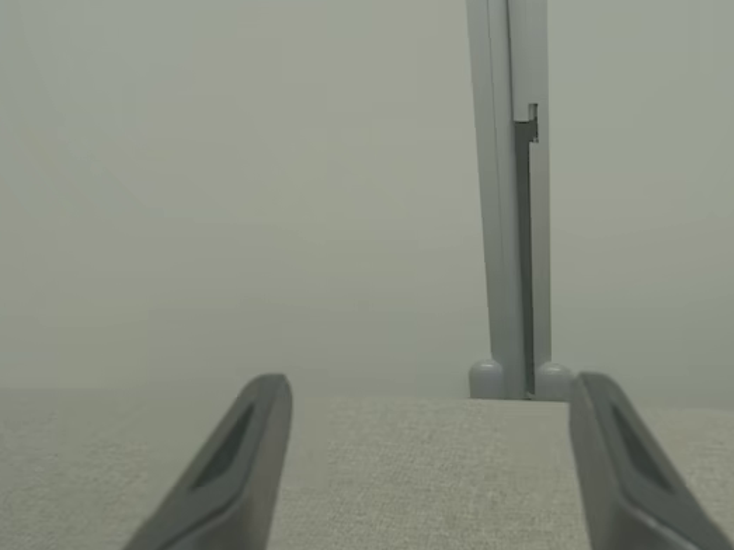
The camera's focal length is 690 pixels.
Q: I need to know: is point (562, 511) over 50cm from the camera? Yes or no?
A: No
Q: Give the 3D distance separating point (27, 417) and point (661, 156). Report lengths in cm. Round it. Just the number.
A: 54
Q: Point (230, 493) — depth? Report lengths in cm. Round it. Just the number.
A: 8
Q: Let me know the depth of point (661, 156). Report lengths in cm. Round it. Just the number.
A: 60
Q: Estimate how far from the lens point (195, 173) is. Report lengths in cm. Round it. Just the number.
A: 76
